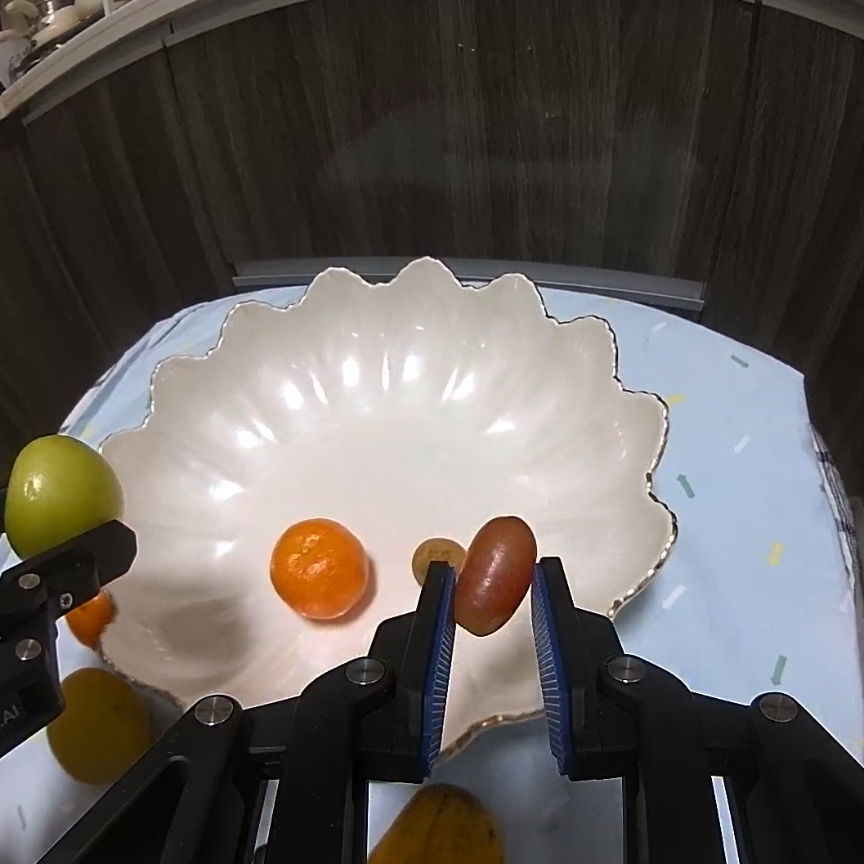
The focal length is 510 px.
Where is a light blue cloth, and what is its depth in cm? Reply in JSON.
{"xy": [739, 468], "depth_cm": 26.9}
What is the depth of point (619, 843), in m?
0.151
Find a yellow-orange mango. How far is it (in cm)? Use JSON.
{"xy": [436, 861], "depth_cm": 13.1}
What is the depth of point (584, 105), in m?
0.377
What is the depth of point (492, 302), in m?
0.292
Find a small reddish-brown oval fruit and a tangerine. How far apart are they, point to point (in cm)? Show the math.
Small reddish-brown oval fruit: at (495, 575), depth ≈ 11.4 cm
Tangerine: at (320, 568), depth ≈ 20.3 cm
Difference across the image ≈ 7.8 cm
Depth difference = 20.3 − 11.4 = 8.9 cm
Straight-line distance = √(difference across the image² + depth difference²) = √(7.8² + 8.9²) = 11.8 cm
